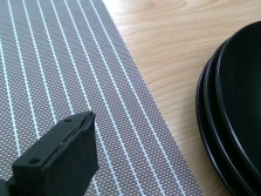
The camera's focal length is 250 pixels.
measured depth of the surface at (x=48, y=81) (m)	0.212
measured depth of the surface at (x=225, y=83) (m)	0.166
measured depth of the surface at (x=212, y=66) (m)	0.185
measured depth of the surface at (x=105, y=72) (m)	0.224
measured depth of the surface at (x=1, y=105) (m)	0.196
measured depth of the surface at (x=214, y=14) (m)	0.298
